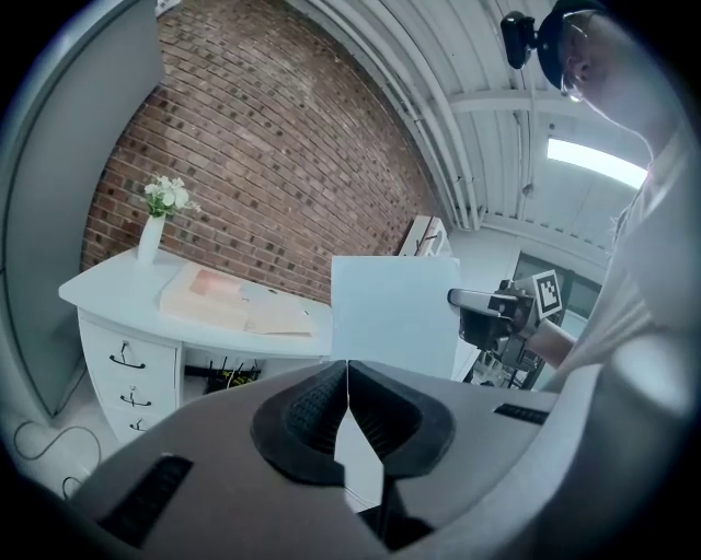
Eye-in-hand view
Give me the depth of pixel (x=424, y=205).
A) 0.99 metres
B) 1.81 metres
B)
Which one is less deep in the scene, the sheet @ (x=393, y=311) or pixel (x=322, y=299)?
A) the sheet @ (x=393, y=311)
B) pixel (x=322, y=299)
A)
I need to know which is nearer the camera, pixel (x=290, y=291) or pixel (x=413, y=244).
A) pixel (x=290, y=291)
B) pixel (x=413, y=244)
A)
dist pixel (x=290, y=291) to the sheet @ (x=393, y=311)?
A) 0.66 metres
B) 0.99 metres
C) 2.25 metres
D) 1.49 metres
B)
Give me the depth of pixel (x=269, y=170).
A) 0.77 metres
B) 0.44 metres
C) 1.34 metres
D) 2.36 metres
A)
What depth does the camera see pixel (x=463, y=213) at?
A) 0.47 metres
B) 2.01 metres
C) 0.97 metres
B)
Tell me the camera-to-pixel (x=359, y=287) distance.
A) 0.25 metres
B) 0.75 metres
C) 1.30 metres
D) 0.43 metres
A)
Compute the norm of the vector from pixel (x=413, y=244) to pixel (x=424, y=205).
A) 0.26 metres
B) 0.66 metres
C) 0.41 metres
B)
